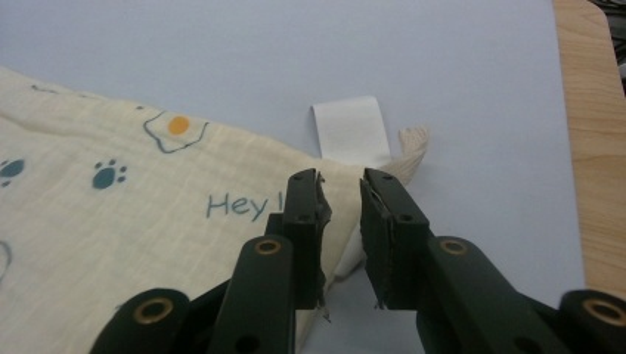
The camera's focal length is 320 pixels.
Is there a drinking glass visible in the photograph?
No, there is not.

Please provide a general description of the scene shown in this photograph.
A dark two-fingered gripper is positioned over the corner of a cream-coloured cloth that is printed with paw prints and other simple designs. The cloth lies on a pale, smooth surface, and a white tag is visible near its corner. A strip of light wood-coloured surface appears along the right side.

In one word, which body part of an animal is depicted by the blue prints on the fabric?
Paw

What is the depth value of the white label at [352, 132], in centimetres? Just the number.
14.9

